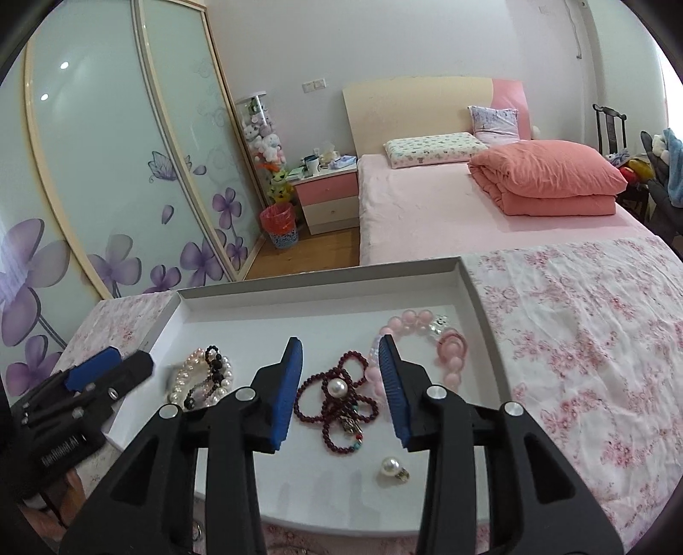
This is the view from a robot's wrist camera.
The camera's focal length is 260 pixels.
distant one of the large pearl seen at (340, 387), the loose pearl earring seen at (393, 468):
the large pearl
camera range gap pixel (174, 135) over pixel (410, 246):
22.6 centimeters
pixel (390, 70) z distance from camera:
148.6 centimeters
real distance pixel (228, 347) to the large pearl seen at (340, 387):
13.4 centimeters
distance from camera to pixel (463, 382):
16.0 centimeters
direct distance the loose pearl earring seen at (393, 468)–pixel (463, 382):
7.7 centimeters
